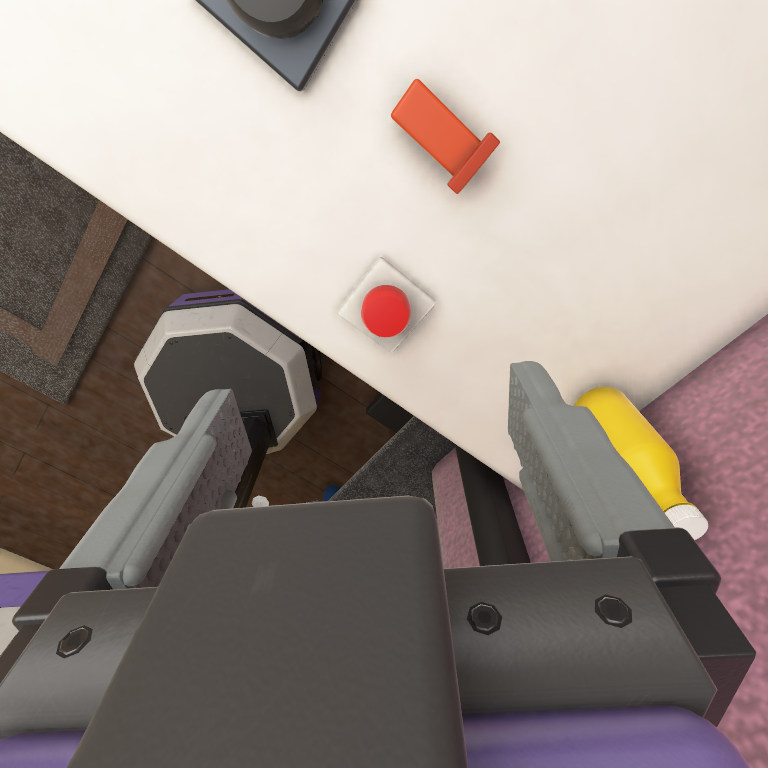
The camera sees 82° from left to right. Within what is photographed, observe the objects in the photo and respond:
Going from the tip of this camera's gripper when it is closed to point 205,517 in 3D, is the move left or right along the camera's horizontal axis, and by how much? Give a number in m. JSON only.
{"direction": "left", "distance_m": 0.019}

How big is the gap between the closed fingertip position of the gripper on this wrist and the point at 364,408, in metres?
1.407

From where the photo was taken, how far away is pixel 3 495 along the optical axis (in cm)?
178.8

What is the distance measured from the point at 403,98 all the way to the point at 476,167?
3.66 inches

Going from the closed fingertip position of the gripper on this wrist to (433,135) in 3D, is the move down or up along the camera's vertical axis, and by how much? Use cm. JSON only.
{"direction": "up", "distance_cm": 25.0}

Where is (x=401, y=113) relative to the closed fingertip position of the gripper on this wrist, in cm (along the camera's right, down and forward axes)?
(2.0, -26.6, 26.2)

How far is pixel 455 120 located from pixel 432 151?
1.31 inches

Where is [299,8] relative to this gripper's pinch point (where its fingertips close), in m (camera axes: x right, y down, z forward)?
(-0.067, -0.326, 0.216)

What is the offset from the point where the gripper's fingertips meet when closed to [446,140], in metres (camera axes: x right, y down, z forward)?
(0.065, -0.246, 0.273)

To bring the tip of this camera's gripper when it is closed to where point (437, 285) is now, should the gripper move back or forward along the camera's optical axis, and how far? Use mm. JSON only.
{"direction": "forward", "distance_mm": 383}

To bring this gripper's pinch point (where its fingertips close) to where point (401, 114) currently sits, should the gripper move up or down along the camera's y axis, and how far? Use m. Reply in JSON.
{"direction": "up", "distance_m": 0.265}

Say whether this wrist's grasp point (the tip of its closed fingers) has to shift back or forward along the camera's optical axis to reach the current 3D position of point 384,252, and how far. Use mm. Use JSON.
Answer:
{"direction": "forward", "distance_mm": 364}

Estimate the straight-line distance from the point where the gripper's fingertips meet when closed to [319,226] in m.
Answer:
0.404

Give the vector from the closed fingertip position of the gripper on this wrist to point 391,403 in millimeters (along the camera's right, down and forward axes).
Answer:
(29, 57, 1333)

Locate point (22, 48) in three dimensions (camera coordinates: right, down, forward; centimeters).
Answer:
(-34.8, -32.3, 42.7)

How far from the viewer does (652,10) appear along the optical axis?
16.09 inches

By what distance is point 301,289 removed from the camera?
0.545 meters

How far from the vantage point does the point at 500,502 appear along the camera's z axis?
0.710 meters

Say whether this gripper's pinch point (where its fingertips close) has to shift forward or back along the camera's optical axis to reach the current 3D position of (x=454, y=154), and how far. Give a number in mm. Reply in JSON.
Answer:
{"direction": "forward", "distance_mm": 280}

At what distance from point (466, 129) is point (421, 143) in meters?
0.044
